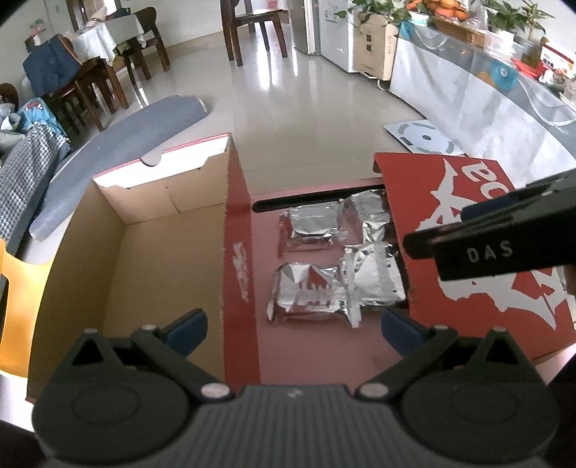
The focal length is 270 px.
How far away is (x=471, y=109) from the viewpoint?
0.705 m

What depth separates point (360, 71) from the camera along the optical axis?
48.64 inches

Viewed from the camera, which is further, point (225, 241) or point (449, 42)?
point (449, 42)

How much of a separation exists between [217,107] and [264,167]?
645 millimetres

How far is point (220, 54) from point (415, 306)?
273.0cm

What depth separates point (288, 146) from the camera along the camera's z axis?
3.054 ft

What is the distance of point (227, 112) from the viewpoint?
1159 millimetres

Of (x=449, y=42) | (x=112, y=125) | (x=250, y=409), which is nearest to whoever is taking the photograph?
(x=250, y=409)

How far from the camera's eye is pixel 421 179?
336 mm

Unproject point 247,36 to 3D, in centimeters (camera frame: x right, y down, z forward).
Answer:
(-54.9, -244.8, 236.9)

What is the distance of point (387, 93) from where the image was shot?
1164 mm

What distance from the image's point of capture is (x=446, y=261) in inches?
4.04

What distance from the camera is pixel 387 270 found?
273mm

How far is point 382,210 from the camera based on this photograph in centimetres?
32.7

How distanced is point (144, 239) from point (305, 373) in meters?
0.311

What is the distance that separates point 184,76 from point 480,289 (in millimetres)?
2349

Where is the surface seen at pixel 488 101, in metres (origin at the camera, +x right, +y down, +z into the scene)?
(0.633, -0.478, 0.608)

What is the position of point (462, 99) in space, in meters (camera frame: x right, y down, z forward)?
(0.612, -0.540, 0.727)

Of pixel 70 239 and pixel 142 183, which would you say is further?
pixel 142 183

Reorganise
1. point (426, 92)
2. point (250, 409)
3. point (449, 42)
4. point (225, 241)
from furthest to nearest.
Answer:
point (426, 92), point (449, 42), point (225, 241), point (250, 409)

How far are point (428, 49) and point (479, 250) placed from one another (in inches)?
45.84

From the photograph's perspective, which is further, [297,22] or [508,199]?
[297,22]

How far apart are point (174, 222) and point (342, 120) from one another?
888mm
